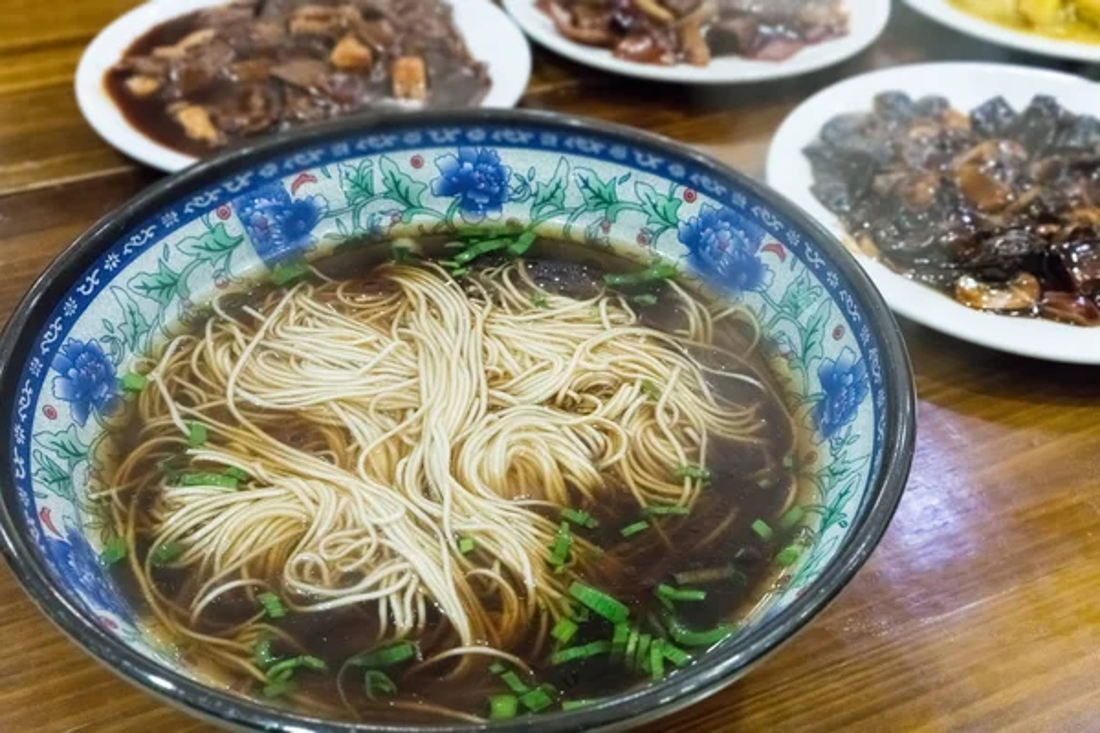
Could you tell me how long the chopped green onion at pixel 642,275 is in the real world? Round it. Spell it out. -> two centimetres
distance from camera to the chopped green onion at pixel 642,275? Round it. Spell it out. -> forty-four centimetres
